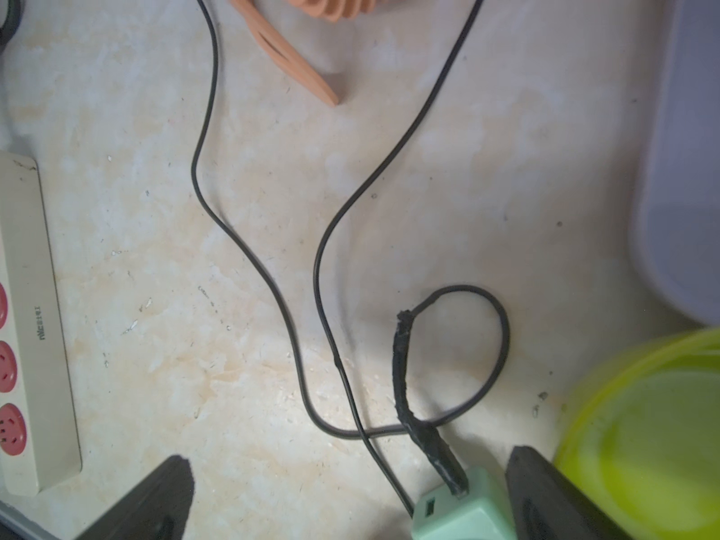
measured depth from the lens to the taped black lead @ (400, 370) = 13.4 cm
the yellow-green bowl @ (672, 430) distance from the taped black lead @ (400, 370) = 9.8 cm
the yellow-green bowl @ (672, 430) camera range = 11.6 cm
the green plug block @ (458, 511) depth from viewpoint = 12.4 cm
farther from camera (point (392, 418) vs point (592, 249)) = Point (392, 418)
